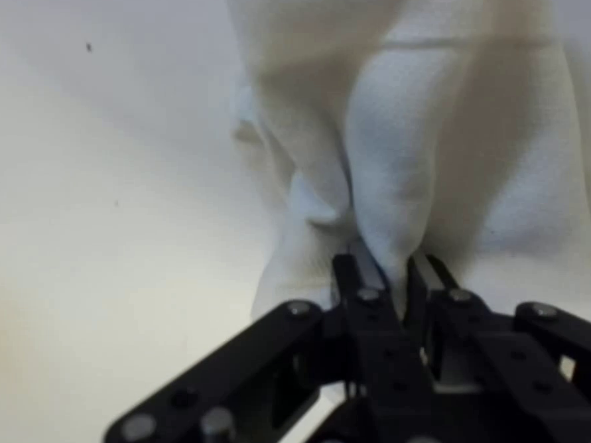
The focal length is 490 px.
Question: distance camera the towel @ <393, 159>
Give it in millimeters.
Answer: 151 mm.

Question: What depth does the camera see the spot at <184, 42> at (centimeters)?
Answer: 17.3 cm.

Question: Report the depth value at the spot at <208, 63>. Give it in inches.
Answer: 6.9 in.

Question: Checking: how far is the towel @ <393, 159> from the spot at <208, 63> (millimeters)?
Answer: 76 mm.

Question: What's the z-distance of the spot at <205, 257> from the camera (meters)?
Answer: 0.205 m.

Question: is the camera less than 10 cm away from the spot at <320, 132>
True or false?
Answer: False.

